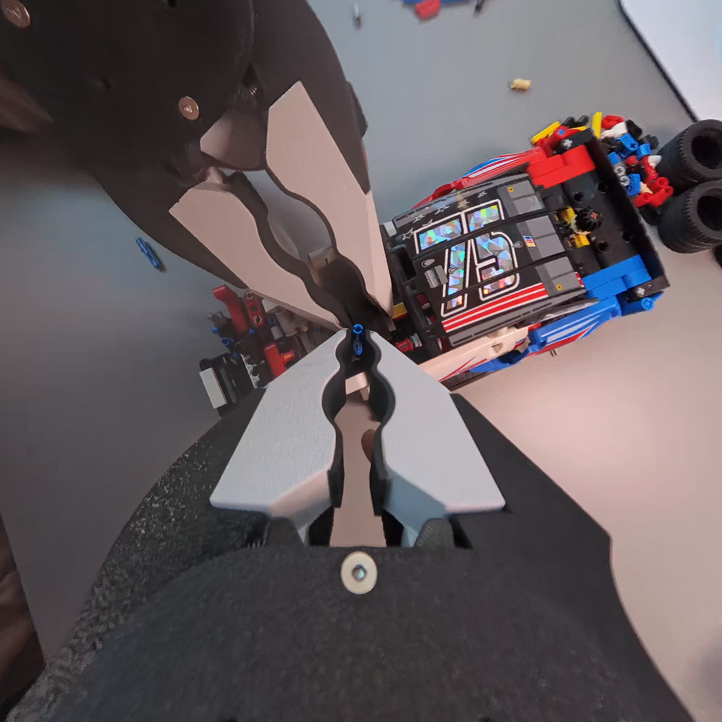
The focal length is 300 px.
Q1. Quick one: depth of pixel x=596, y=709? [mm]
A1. approximately 37 mm

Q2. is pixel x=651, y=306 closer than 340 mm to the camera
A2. yes

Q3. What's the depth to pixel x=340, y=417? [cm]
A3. approximately 21.1 cm

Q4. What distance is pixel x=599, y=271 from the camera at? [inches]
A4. approximately 6.8 in

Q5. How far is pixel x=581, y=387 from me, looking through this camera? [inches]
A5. approximately 8.5 in

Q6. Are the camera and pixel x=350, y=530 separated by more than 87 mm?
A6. yes

